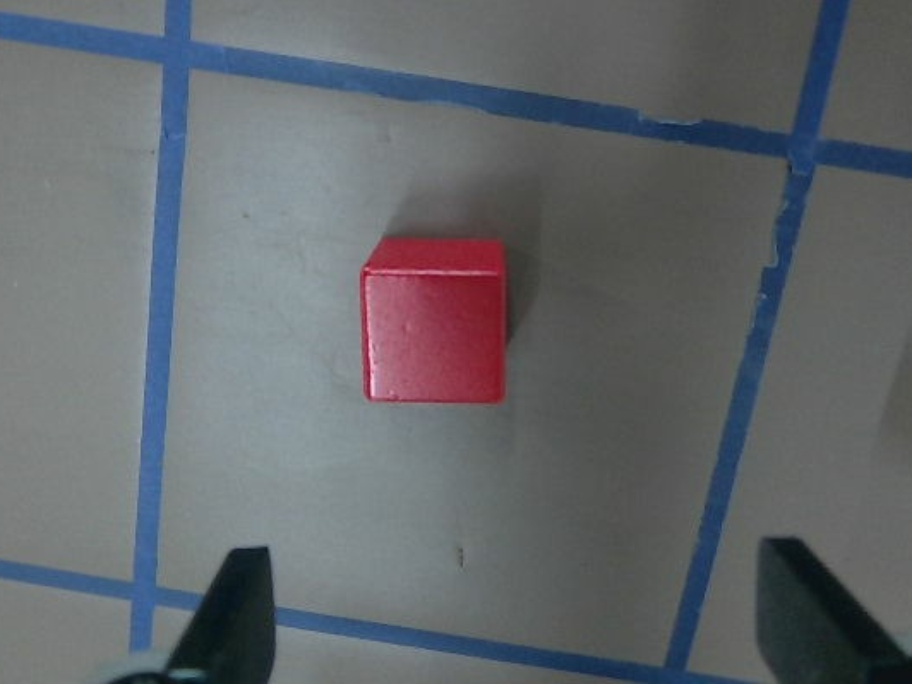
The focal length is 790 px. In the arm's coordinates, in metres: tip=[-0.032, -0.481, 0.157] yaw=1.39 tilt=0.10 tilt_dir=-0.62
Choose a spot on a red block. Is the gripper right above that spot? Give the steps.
Red block: pixel (432, 290)
Where the gripper would land: (500, 375)
Error right in the picture ~ -0.023 m
Error up in the picture ~ 0.030 m
Picture right, in the arm's axes = (cos(yaw), sin(yaw)) = (cos(1.39), sin(1.39)) = (0.180, 0.984)
Picture up, in the arm's axes = (-sin(yaw), cos(yaw)) = (-0.984, 0.180)
Move = error right * picture right + error up * picture up = -0.023 * (0.180, 0.984) + 0.030 * (-0.984, 0.180) = (-0.034, -0.017) m
New position = tip + move = (-0.032, -0.481) + (-0.034, -0.017) = (-0.066, -0.498) m
Length of the move = sqrt((-0.034)**2 + (-0.017)**2) = 0.038 m
Lined up (within 0.02 m)? 0.038 >= 0.02, so no
